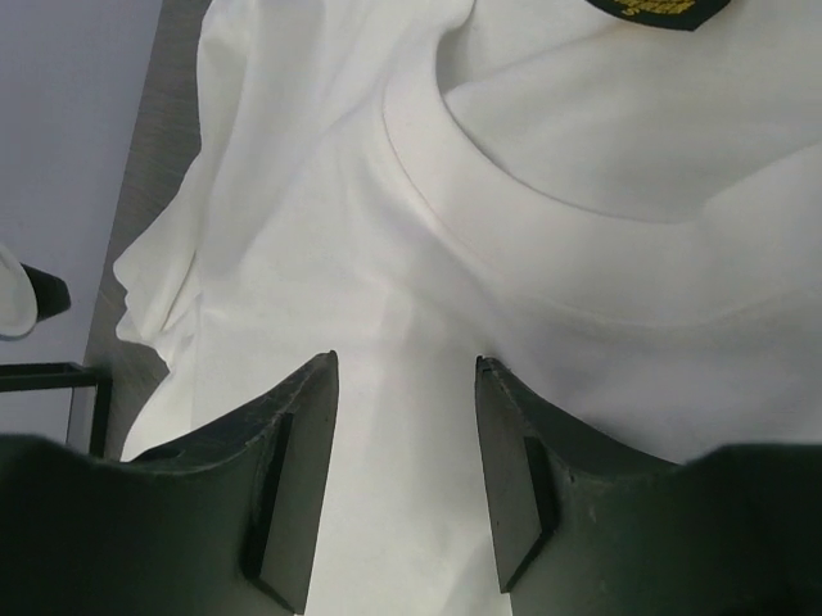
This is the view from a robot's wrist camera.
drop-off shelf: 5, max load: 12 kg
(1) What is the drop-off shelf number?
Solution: The drop-off shelf number is 5.
(2) What's the remaining forward stroke to the shirt at column 387, row 194? Give it in centimeters.
Solution: 6.2 centimetres
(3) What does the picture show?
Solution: A dark two-fingered gripper is held over a rumpled piece of white fabric, with a dark patch with yellow markings at the top edge.
(4) How far should you strafe to line up with the shirt at column 387, row 194? Give it in centimeters.
Solution: left: 0.7 centimetres
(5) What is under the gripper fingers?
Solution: White fabric is under the gripper fingers.
